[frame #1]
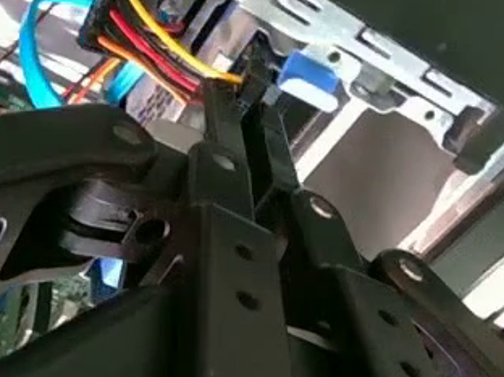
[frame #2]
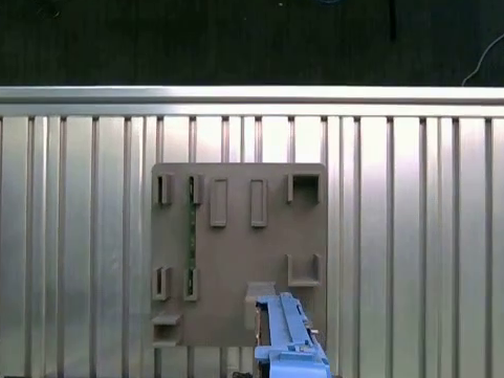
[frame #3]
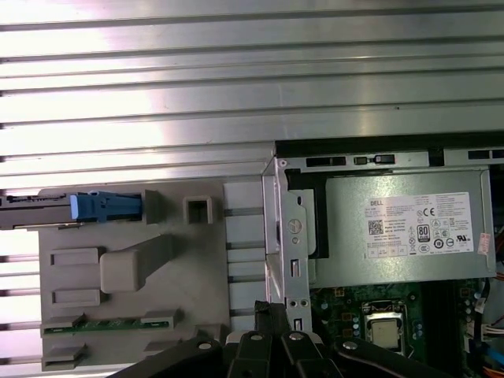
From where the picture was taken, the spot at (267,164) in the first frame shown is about 149 millimeters away.
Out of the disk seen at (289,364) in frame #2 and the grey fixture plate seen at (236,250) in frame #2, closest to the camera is the disk.
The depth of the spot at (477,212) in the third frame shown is 218 millimeters.
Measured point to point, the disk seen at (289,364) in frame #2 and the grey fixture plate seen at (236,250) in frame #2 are 363 millimeters apart.
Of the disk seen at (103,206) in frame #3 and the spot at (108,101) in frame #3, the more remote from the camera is the spot at (108,101) in frame #3.
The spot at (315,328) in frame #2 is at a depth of 479 millimeters.
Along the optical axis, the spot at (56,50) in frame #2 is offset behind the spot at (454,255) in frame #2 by 890 millimeters.
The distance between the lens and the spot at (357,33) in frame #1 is 156 millimeters.
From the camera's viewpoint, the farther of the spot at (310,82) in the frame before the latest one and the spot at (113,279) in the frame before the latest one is the spot at (310,82) in the frame before the latest one.
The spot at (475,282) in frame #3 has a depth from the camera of 357 millimeters.
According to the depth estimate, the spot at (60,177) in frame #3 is 369 millimeters from the camera.
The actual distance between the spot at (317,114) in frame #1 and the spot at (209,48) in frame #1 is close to 39 millimeters.
